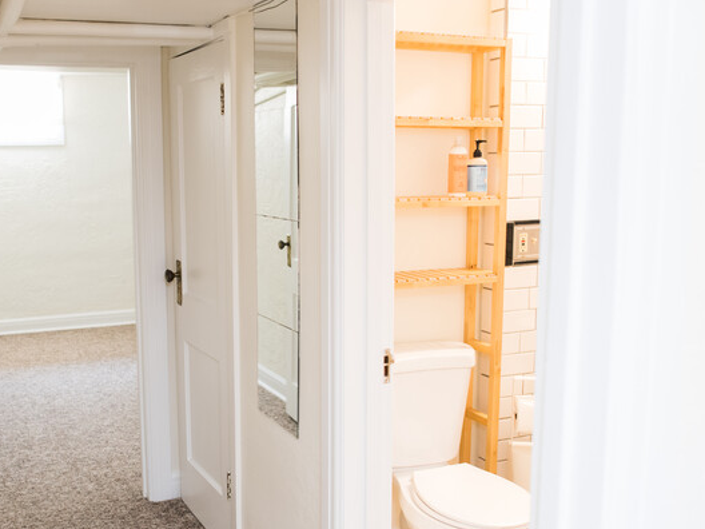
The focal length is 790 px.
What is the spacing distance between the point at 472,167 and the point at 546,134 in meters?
1.84

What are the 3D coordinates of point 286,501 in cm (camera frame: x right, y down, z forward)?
(-22, 78, 257)

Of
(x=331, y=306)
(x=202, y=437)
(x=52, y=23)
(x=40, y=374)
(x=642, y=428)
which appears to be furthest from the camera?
(x=40, y=374)

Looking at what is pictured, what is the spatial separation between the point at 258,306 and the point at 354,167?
2.68ft

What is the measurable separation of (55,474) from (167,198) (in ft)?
5.12

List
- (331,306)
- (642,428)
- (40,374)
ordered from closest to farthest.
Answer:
(642,428), (331,306), (40,374)

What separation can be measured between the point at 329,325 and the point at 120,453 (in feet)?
8.11

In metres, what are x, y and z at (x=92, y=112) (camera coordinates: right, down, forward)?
(-2.31, -1.35, 6.85)

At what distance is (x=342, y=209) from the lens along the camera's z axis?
6.84 ft

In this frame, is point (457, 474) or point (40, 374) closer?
point (457, 474)

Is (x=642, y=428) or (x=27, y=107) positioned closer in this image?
(x=642, y=428)

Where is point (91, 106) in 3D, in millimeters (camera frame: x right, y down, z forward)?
(-2312, -1407, 6839)

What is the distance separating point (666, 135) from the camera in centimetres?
101

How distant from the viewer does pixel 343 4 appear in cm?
203

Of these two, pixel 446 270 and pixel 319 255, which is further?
pixel 446 270

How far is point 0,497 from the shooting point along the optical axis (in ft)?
11.7

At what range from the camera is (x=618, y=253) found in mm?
1005

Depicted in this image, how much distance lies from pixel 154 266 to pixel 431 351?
137 cm

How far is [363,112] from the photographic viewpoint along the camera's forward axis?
208cm

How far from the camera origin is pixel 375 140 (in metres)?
2.09

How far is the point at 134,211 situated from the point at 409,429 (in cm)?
153

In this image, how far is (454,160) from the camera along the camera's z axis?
296cm

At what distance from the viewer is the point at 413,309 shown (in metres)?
3.02
